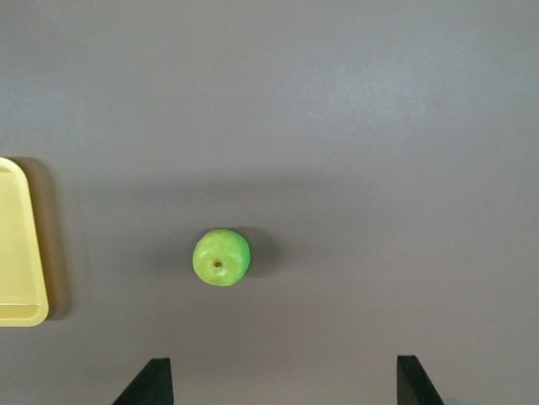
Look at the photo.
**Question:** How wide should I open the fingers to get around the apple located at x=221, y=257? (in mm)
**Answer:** Measured across, the apple located at x=221, y=257 comes to 80 mm.

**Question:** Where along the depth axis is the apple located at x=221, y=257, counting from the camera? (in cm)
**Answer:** The depth of the apple located at x=221, y=257 is 52.7 cm.

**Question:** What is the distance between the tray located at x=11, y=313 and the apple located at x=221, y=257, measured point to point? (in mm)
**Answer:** The straight-line distance between the tray located at x=11, y=313 and the apple located at x=221, y=257 is 373 mm.

